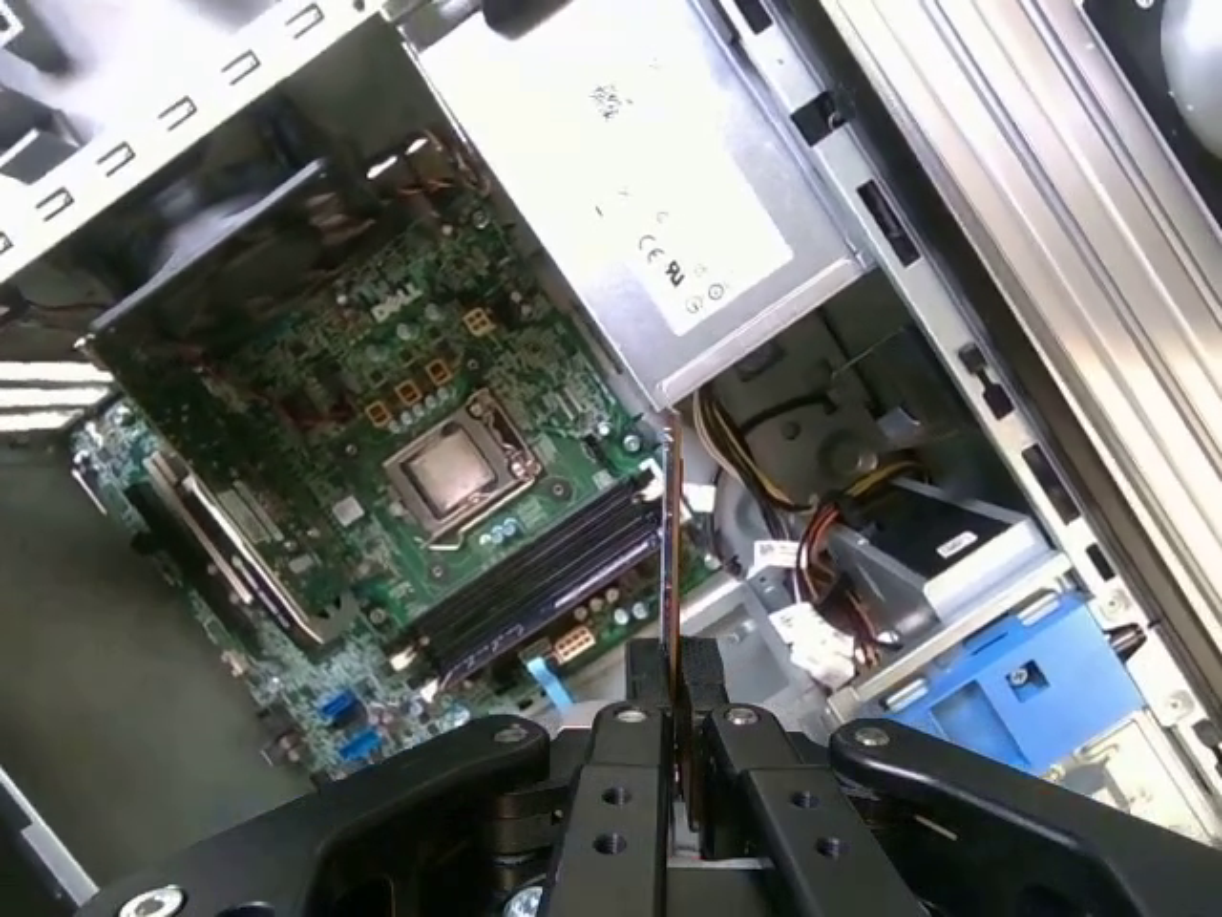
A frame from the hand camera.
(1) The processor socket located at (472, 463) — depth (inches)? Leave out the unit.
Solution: 14.8
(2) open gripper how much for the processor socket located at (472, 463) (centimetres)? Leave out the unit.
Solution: 6.8
